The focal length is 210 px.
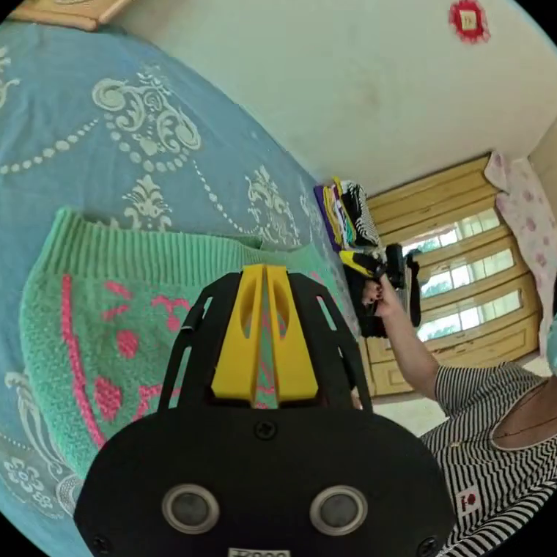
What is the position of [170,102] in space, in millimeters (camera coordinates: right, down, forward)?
(-252, -423, 339)

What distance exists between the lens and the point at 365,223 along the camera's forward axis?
1136 mm

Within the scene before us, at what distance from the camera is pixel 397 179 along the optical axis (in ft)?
5.556

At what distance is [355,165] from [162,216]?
150.7 cm

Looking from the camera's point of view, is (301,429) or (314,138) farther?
(314,138)

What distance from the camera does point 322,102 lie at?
0.742 m

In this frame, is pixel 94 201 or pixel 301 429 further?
pixel 94 201

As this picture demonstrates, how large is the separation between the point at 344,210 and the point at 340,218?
0.184 feet

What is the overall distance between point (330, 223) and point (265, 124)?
2.198ft

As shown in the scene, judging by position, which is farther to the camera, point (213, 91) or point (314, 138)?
point (314, 138)

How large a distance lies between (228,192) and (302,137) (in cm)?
79.2

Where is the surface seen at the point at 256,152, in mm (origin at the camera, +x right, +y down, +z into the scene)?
(-76, -455, 660)

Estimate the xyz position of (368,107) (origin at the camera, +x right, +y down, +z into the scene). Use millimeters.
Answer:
(486, -883, 793)

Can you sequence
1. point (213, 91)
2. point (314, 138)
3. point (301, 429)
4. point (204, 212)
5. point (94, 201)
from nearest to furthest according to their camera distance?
point (301, 429), point (94, 201), point (204, 212), point (213, 91), point (314, 138)

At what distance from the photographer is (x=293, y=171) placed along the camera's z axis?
99.3 cm

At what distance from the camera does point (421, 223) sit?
167.8 cm

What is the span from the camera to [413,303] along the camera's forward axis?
108.8 cm

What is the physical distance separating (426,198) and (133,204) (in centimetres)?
227.5

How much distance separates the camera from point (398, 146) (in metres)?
1.163

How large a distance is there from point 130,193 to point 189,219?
11.4 centimetres

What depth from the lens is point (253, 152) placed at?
64.5 cm

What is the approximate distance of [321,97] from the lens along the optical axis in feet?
2.331

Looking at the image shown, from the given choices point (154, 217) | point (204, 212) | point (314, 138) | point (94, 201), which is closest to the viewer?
point (94, 201)
